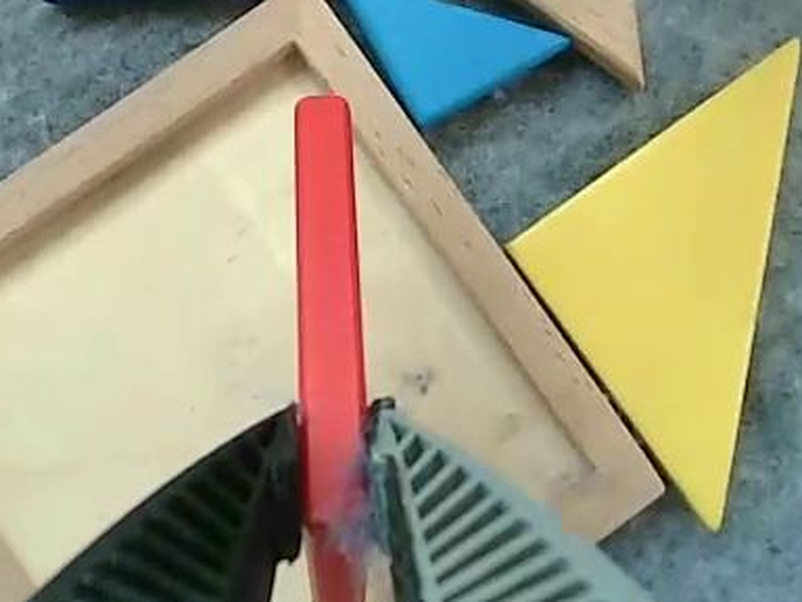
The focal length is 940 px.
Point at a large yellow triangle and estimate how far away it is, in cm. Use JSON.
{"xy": [646, 266], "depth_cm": 18.0}
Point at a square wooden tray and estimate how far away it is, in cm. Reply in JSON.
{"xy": [90, 325], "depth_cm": 18.2}
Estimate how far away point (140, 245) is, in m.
0.18
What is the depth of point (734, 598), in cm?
18.7
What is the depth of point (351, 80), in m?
0.18
